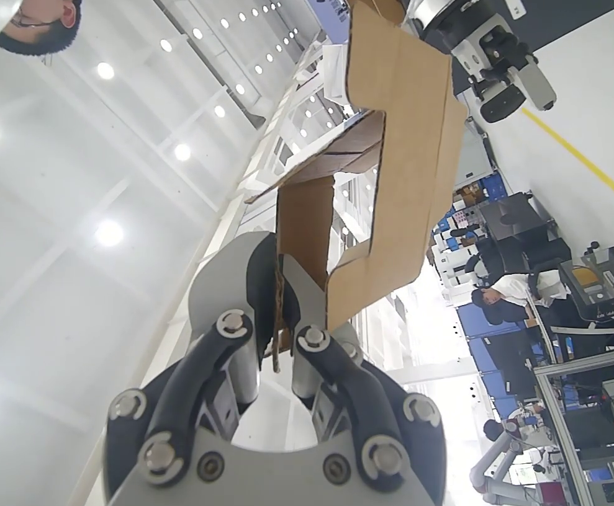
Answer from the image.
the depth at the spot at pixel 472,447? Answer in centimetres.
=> 597.5 centimetres
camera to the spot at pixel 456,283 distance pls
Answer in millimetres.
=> 4475 millimetres
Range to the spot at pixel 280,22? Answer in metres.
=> 8.414 metres
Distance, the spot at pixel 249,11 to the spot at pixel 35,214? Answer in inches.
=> 296.4 inches
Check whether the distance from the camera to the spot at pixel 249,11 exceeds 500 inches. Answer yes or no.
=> No
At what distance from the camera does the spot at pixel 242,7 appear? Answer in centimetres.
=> 765.3 centimetres
